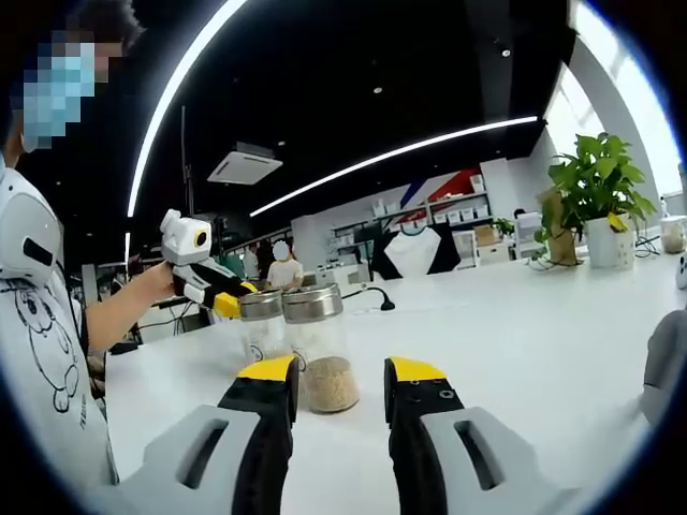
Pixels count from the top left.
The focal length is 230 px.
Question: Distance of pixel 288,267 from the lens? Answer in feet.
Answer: roughly 8.8 ft

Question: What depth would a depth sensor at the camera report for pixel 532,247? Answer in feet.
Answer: roughly 6.6 ft

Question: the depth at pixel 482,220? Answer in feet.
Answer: roughly 13.8 ft

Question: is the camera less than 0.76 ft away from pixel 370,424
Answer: yes

